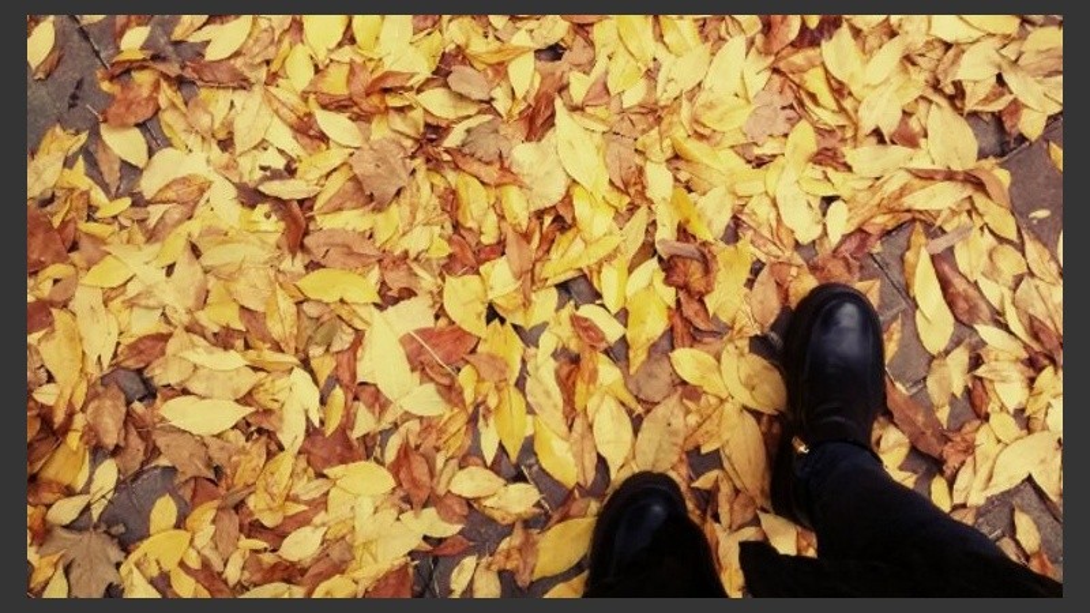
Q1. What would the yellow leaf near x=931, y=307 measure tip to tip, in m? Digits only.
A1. 0.11

